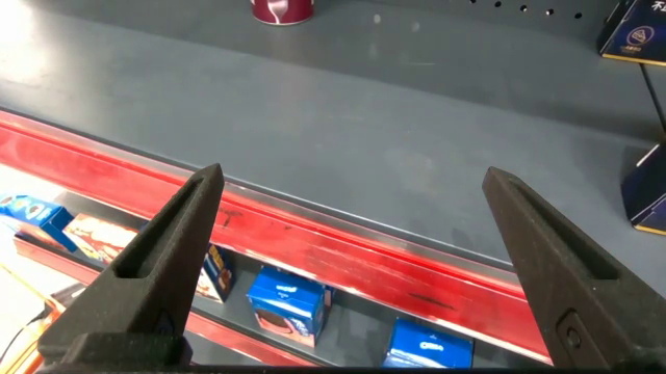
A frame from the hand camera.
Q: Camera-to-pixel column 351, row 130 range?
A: 239 mm
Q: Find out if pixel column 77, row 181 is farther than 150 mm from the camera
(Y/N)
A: Y
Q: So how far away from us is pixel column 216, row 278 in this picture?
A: 516 mm
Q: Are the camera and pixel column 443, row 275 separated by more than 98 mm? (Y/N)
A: Y
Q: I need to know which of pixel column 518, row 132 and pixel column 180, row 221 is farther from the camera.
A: pixel column 518, row 132
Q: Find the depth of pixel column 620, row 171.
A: 222 mm
